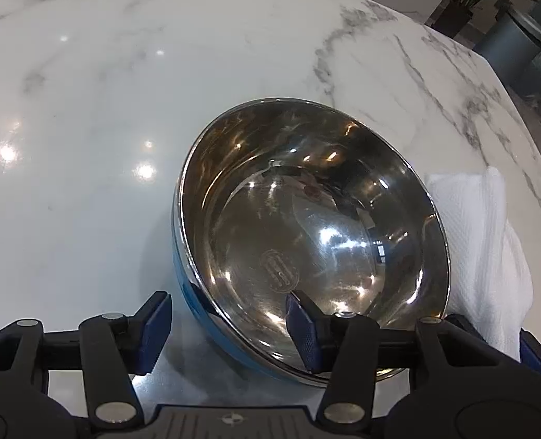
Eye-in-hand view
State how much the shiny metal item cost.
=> The photo doesn't show its price, so I can't tell.
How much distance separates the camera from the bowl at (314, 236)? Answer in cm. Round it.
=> 19
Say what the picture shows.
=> The picture shows a black gripper at a shiny metal bowl on a white marble-patterned surface, with a white cloth beside it.
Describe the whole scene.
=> An empty, shiny metal bowl with a bluish outside sits on a white marble-patterned surface with grey veins. A white cloth lies to its right, and black gripper parts reach in along the bottom edge. Bright spots of light reflect off the surface and the bowl.
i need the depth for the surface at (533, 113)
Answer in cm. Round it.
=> 179
